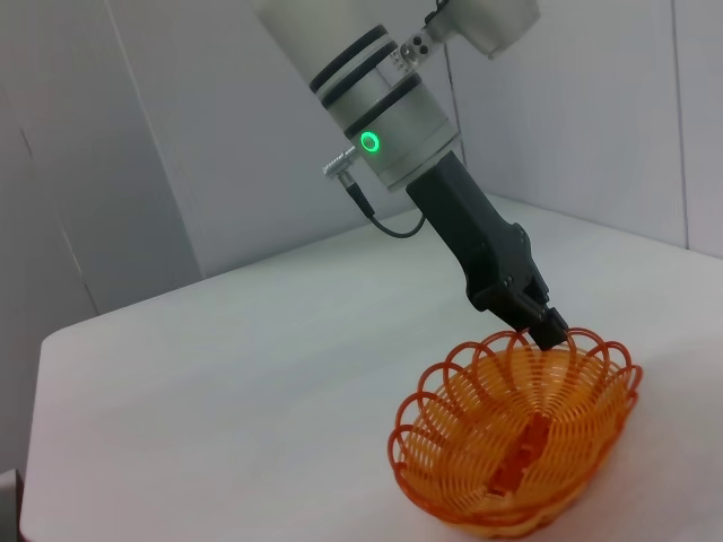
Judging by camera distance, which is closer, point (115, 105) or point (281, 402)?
point (281, 402)

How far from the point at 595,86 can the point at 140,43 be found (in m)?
0.517

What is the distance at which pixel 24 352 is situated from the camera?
1.154 metres

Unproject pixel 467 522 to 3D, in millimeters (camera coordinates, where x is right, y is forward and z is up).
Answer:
(52, 369, -134)

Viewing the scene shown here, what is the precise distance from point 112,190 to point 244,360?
60.7 cm

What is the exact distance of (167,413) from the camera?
58.5 cm

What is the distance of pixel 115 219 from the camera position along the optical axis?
1.140 m

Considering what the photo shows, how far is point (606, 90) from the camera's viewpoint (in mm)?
675

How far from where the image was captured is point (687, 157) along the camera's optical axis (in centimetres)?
60.8

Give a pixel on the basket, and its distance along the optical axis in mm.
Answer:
(452, 452), 427 mm

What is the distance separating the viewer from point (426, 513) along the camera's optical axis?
0.401 metres

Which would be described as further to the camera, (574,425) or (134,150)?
(134,150)

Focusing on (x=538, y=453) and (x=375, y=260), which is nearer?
(x=538, y=453)

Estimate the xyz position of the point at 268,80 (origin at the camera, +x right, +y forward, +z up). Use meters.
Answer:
(-0.128, 0.872, 0.244)

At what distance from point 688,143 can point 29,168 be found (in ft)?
3.074

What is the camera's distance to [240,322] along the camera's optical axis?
0.736 meters

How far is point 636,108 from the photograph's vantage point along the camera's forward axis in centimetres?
64.5

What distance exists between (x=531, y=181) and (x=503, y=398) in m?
0.460
